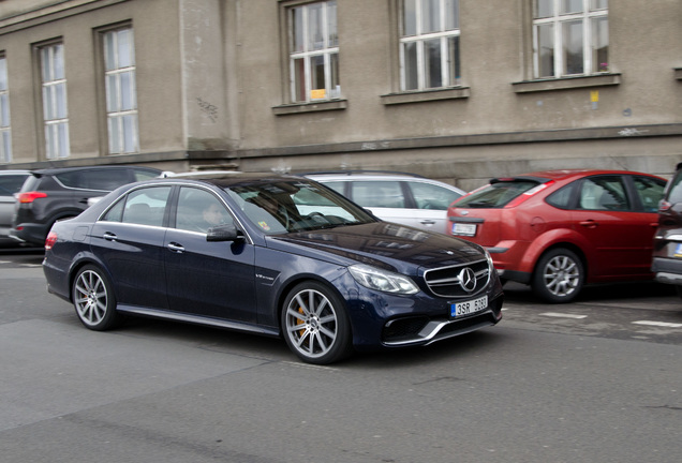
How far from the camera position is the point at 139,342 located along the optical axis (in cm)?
755

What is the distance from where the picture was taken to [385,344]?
6102 mm

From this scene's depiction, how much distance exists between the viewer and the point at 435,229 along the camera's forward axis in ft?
36.5

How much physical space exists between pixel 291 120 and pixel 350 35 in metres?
2.65

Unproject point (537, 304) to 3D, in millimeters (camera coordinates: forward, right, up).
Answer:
(9305, 2306, -861)

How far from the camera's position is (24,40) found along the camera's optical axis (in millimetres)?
25406

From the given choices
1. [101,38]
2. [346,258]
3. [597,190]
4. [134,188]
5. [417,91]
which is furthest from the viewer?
[101,38]

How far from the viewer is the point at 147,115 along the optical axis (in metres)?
22.0

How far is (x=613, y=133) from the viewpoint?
571 inches

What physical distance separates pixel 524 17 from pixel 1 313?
11192 mm

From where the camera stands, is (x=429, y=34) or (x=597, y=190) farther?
(x=429, y=34)

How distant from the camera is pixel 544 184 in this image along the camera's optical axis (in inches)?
371

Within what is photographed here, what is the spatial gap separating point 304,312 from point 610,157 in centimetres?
999

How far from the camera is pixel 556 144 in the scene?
1521 cm

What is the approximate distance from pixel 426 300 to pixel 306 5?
14.6 meters

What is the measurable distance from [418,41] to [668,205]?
33.5 ft

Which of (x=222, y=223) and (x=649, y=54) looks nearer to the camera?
(x=222, y=223)

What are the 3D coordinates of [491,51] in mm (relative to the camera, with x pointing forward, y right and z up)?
(16031, 3042, 3627)

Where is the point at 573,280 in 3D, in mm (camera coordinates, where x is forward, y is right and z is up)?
(9305, 2721, -572)

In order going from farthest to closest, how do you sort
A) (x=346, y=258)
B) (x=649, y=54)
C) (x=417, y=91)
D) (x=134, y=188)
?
(x=417, y=91)
(x=649, y=54)
(x=134, y=188)
(x=346, y=258)

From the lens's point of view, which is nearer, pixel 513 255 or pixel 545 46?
pixel 513 255

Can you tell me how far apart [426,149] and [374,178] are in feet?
18.4

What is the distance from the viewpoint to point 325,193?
26.3ft
